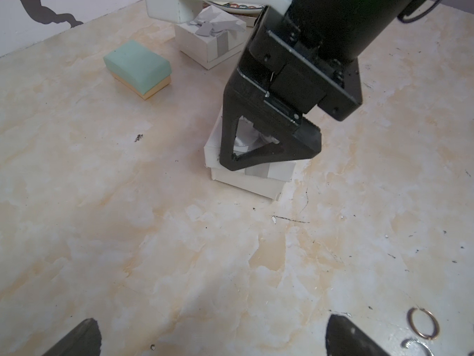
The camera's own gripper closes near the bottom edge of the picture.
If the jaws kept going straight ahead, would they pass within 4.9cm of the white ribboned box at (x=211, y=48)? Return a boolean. false
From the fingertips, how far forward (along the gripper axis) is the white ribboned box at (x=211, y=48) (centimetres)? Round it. About 32cm.
